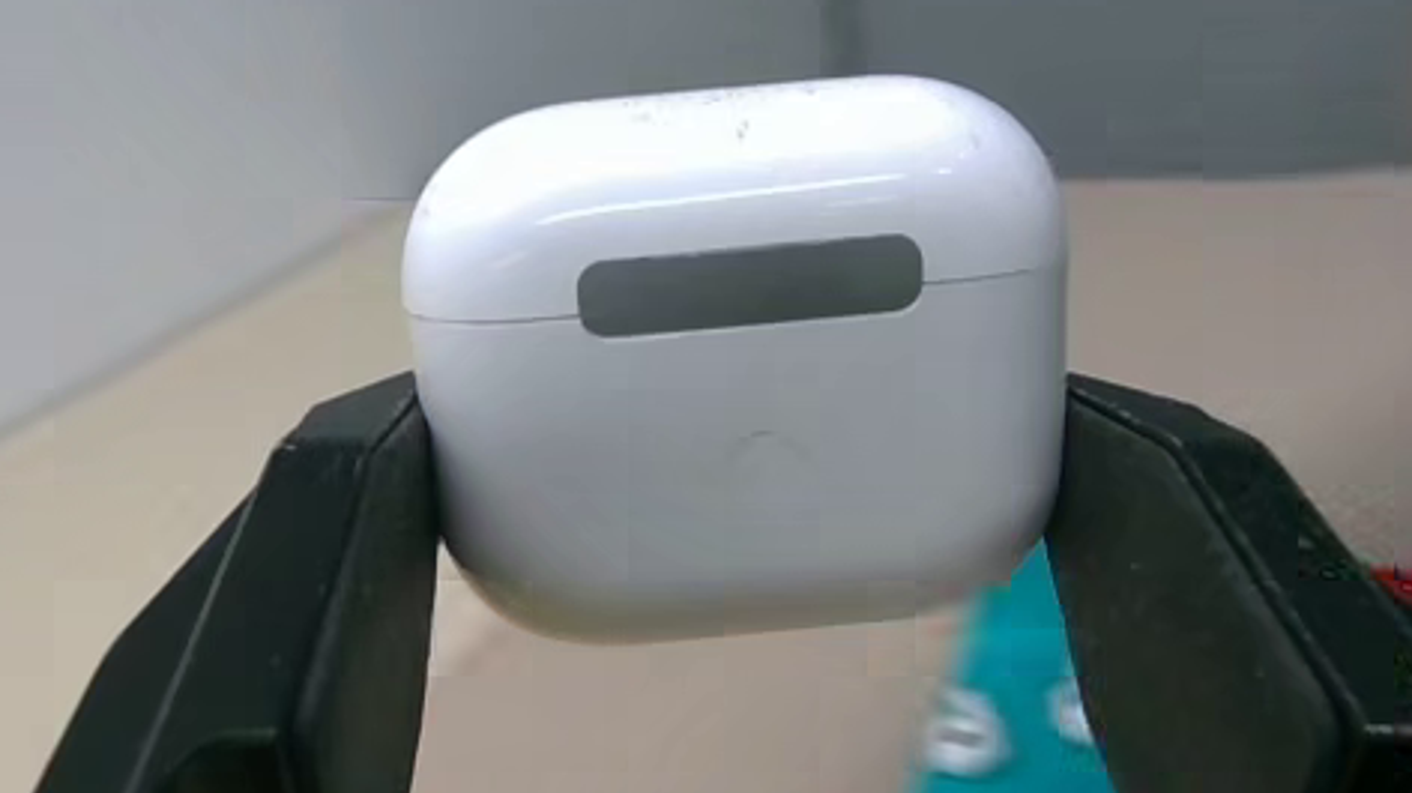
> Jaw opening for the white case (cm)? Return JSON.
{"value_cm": 4.7}
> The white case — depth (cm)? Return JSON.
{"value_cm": 8.4}
